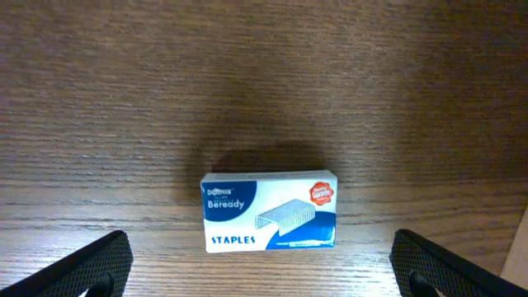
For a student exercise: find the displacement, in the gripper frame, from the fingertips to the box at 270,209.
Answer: To get to the box at 270,209: 0.003 m right, 0.007 m up and 0.010 m forward.
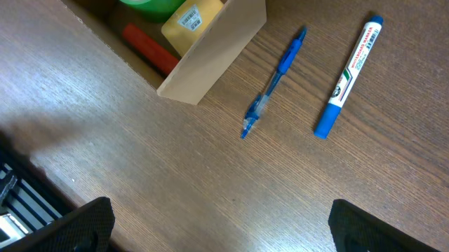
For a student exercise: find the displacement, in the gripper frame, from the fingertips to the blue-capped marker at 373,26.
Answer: To get to the blue-capped marker at 373,26: 0.156 m right, 0.067 m up and 0.185 m forward.
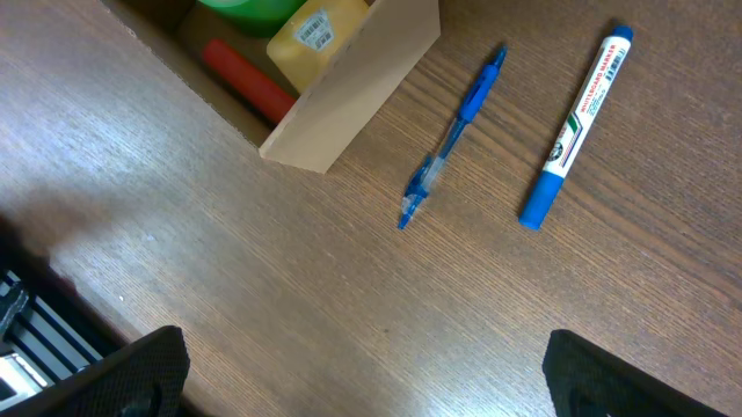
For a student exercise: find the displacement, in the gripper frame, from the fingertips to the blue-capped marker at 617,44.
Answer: To get to the blue-capped marker at 617,44: 0.156 m right, 0.067 m up and 0.186 m forward.
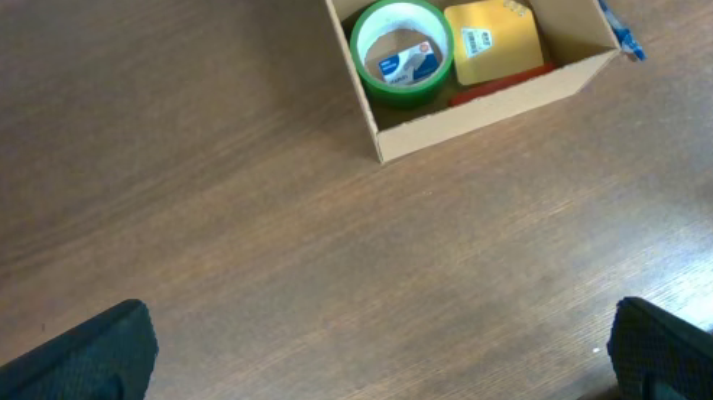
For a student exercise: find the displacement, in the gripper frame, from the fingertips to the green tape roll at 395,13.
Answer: To get to the green tape roll at 395,13: 0.005 m right, 0.002 m up and 0.368 m forward.
